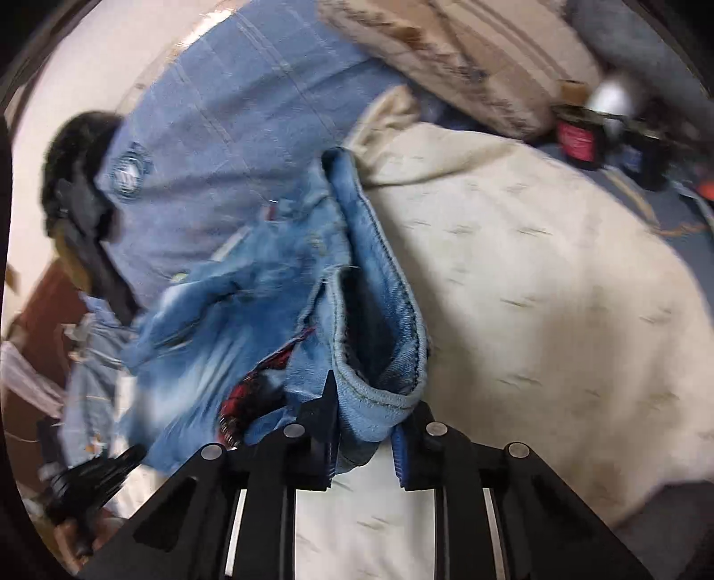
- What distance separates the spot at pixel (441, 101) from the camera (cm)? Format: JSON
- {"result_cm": 31.9}
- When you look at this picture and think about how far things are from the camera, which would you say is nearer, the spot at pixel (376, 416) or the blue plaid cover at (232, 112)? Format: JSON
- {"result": "spot at pixel (376, 416)"}
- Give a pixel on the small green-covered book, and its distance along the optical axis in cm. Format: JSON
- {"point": null, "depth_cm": null}
